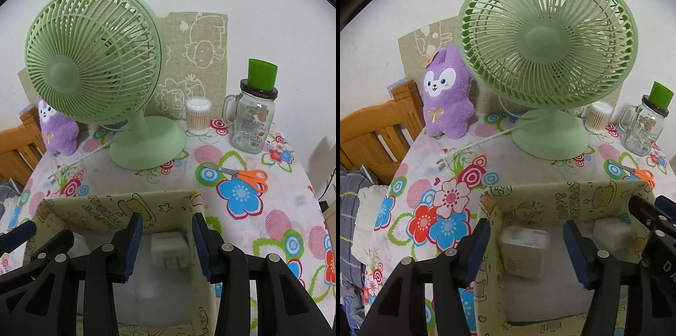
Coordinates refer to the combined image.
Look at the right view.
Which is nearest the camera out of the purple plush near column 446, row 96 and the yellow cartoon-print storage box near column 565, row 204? The yellow cartoon-print storage box.
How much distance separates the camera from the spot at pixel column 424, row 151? That's 34.2 cm.
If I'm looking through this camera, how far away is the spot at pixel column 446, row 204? About 24.9 cm from the camera.
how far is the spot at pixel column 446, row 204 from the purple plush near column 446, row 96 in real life Straight line: 21.8 cm.
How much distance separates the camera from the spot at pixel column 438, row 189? It's about 27.0 cm away.
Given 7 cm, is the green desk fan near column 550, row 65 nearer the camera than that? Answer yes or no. no
